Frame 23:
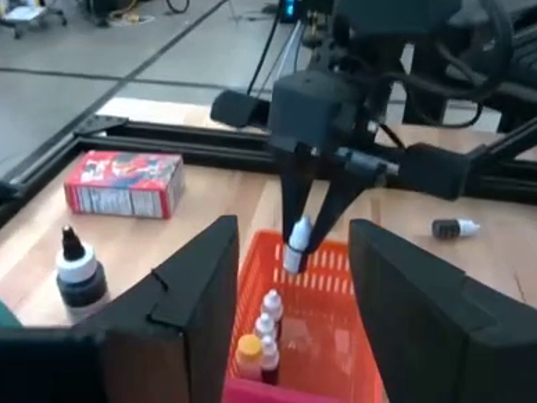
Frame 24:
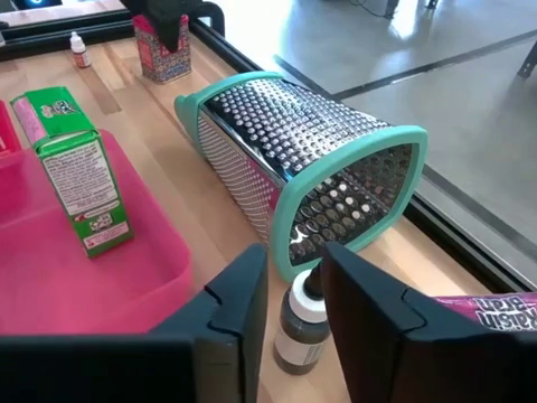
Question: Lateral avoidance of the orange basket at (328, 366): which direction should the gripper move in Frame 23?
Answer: left

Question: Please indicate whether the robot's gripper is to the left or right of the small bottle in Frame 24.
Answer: left

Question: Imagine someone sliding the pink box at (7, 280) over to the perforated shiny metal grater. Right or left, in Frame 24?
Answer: right

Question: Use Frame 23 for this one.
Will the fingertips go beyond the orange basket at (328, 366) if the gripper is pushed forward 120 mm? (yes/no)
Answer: No

